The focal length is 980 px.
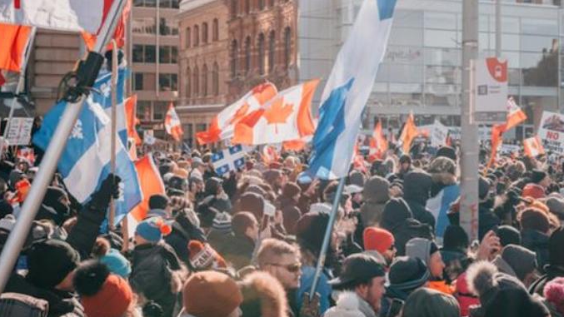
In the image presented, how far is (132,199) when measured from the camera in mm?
9864

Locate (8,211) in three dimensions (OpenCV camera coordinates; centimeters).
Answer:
(-344, 67, 1251)

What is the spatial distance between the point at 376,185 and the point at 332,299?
3911 millimetres

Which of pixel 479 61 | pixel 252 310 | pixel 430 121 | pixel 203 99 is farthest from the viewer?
pixel 203 99

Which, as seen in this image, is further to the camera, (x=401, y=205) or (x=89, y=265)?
(x=401, y=205)

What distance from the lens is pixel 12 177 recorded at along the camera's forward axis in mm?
18142

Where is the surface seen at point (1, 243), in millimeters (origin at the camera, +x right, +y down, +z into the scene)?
(-2247, 681, 7956)

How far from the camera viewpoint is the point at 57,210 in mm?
13036

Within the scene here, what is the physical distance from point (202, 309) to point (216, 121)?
15.0 meters

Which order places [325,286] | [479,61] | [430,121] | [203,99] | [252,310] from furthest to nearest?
[203,99]
[430,121]
[479,61]
[325,286]
[252,310]

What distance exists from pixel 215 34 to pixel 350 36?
72.1m

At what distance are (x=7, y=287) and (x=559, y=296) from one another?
3364 mm

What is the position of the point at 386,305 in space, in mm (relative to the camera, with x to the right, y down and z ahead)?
(716, 1005, 6672)

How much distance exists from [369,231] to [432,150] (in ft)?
72.5

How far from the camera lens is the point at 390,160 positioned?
21459mm

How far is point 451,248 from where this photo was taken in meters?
8.60

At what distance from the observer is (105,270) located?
17.3ft

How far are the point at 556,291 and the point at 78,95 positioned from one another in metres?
3.08

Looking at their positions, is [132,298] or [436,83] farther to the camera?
[436,83]

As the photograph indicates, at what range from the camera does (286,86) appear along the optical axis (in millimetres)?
63571

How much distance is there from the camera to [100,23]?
6345 millimetres

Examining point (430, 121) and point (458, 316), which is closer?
point (458, 316)

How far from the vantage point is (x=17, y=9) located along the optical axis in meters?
6.08
